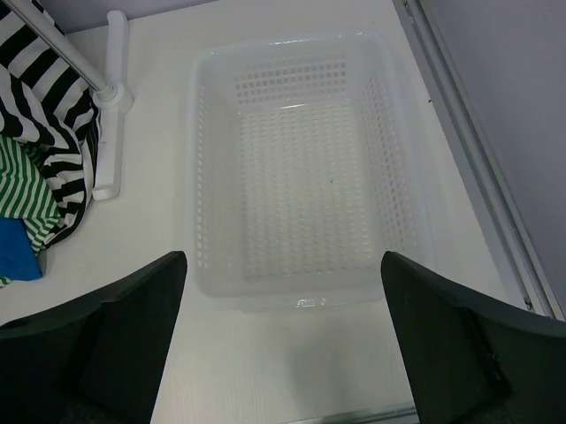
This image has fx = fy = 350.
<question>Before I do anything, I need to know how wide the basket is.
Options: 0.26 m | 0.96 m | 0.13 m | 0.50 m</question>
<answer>0.26 m</answer>
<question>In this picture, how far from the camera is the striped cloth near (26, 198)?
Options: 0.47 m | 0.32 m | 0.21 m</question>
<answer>0.47 m</answer>
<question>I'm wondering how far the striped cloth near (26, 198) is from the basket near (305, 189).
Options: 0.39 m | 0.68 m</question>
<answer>0.39 m</answer>
